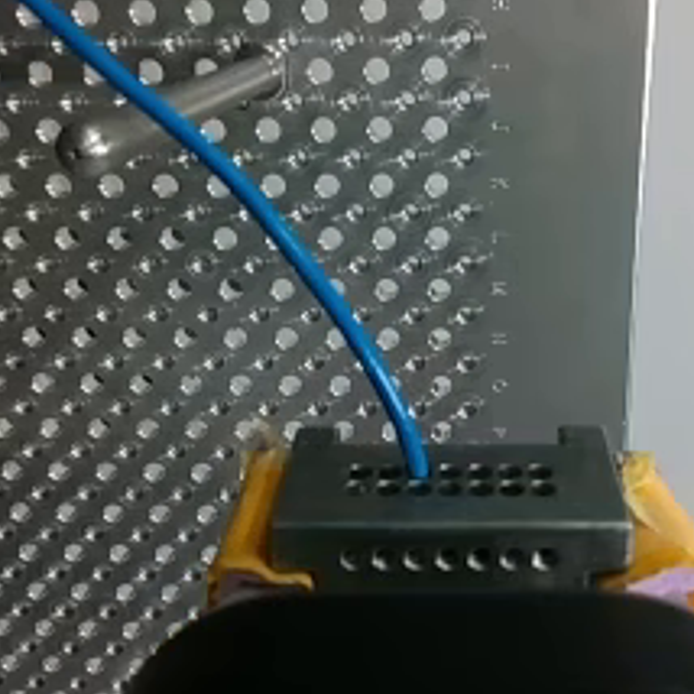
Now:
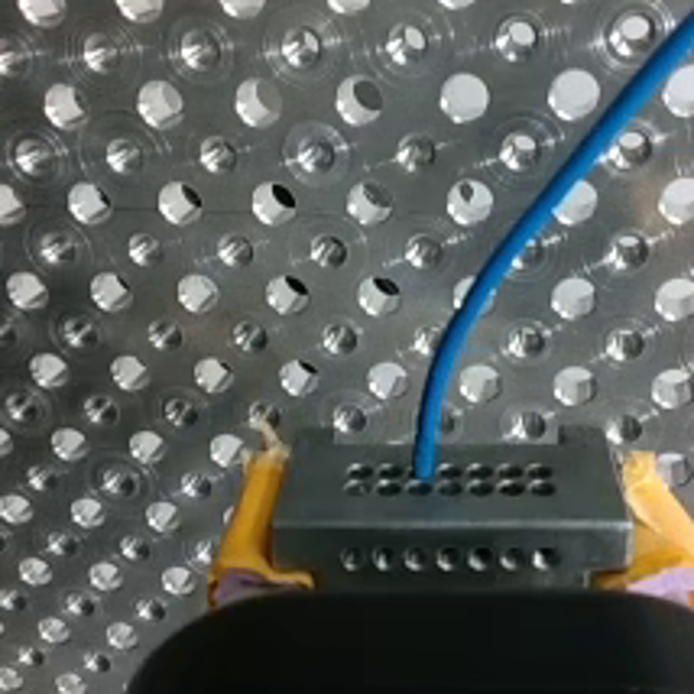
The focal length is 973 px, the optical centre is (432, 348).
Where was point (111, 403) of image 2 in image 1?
out of view
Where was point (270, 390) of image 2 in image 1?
out of view
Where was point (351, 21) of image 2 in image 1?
[19, 253]
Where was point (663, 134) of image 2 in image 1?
[170, 308]
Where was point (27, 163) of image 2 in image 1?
out of view
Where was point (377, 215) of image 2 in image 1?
[39, 343]
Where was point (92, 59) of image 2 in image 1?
out of view
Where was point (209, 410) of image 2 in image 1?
out of view
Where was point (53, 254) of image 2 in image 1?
out of view
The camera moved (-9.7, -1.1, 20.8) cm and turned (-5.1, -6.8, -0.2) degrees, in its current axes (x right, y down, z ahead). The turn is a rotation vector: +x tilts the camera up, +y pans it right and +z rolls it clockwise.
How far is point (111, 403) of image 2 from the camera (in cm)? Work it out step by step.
Same point in image 1: out of view, so can't triangulate
Depth ≈ 22.8 cm
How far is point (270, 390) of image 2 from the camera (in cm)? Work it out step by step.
Same point in image 1: out of view, so can't triangulate
Depth ≈ 21.8 cm
